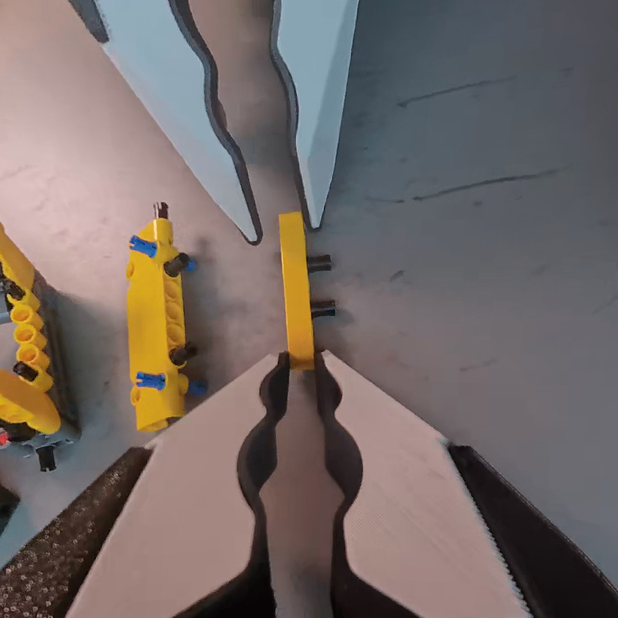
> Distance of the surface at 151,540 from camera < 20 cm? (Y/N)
Y
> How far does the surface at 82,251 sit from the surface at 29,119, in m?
Just about 0.083 m.
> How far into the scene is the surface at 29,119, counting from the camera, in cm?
Depth: 24.7 cm.
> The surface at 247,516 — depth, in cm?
Somewhere near 7.5 cm.
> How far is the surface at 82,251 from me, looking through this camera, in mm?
About 207 mm from the camera.
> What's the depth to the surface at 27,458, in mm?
177 mm or so.
